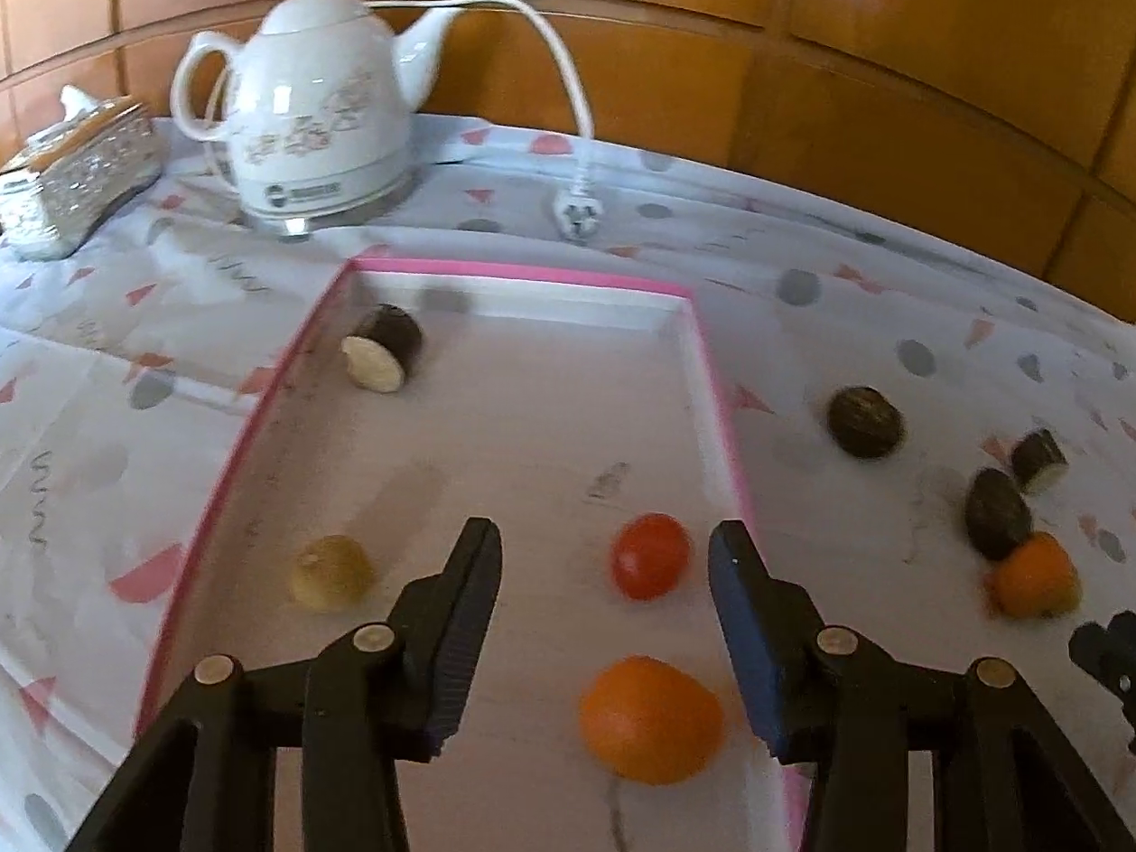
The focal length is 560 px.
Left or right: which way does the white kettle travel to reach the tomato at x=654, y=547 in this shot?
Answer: Right.
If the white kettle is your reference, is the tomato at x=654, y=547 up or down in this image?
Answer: Down.
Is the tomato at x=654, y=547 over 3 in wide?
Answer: Nope.
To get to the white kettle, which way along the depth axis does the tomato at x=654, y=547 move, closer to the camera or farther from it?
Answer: Farther.
